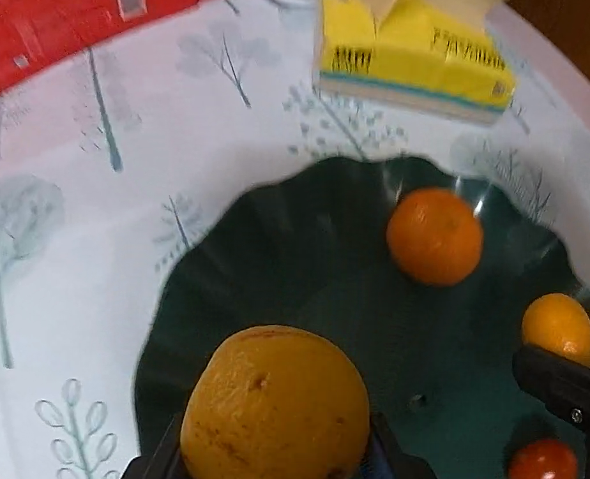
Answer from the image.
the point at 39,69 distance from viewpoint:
25.6 cm
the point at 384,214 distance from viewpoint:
19.1 cm
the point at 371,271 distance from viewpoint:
18.5 cm
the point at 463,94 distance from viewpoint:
23.9 cm
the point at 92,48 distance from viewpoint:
27.6 cm
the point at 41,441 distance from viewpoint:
13.4 cm
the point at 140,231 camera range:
19.2 cm
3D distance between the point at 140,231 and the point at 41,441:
11.6 cm
